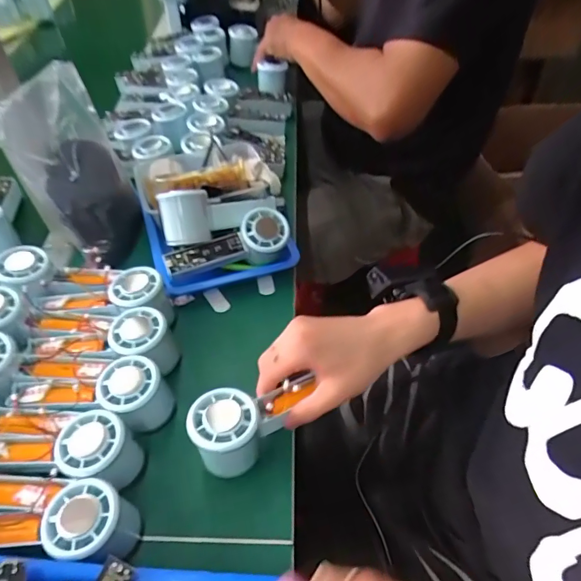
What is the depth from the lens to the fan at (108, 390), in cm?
40.2
